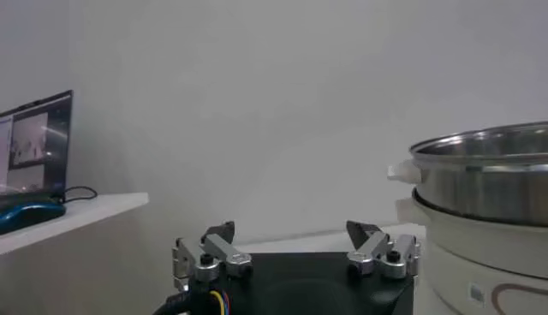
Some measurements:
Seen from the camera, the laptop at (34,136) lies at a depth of 66.7 cm.
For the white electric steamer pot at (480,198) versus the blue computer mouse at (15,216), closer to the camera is the white electric steamer pot.
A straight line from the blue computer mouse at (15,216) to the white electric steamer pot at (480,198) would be 57.1 cm long.
